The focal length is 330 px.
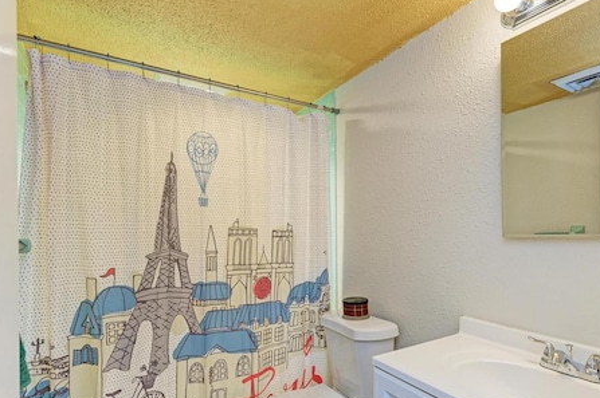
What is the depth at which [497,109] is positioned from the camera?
4.00ft

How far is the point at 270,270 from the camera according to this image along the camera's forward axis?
5.89ft

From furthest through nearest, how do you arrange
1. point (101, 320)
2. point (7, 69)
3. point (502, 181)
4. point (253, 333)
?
point (253, 333) → point (101, 320) → point (502, 181) → point (7, 69)

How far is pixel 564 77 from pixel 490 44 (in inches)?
12.6

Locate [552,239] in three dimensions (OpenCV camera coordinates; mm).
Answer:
(823, 136, 1022)

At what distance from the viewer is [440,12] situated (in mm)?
1427

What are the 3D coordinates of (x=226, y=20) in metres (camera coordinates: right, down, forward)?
(-0.31, -0.75, 1.52)

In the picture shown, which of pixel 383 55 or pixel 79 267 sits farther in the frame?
pixel 383 55

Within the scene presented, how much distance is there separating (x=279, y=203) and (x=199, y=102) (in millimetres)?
650

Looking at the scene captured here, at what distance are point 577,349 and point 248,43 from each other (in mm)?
1774

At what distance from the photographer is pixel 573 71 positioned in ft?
3.36

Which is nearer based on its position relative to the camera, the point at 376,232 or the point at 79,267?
the point at 79,267

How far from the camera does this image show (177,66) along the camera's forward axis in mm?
1907

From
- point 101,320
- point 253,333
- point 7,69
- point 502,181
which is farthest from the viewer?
point 253,333

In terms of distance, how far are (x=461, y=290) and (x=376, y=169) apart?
0.76 metres

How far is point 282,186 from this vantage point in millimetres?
1902

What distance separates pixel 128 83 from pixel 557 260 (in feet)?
5.96

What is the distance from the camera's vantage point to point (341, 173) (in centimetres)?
206

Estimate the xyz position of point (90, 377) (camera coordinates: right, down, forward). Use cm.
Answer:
(-86, 75, 135)

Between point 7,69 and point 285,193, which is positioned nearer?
point 7,69

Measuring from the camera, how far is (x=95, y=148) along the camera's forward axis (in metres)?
1.46

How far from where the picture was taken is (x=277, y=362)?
1.74 meters

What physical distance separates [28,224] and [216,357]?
969 mm
